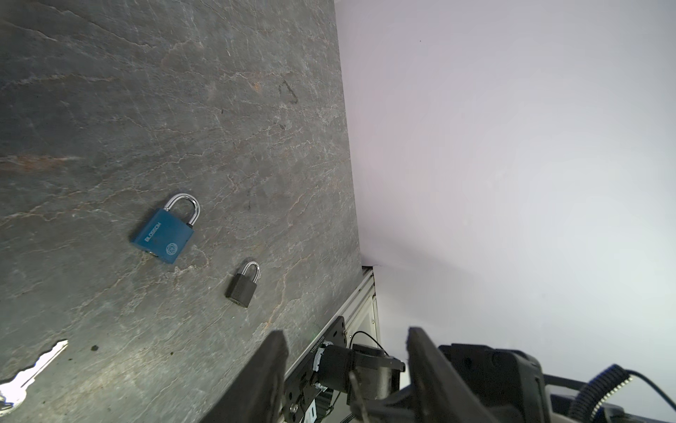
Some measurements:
Camera-to-spot at pixel (182,368) range?
9.2 in.

Who's closer to the camera, the spot at pixel (96,109) or the spot at pixel (438,320)?
The spot at pixel (96,109).

What's the spatial distance between the spot at pixel (538,390) and the spot at pixel (394,14)?
27.5 in.

between the spot at pixel (218,124) and the spot at pixel (90,184) which is further from camera
The spot at pixel (218,124).

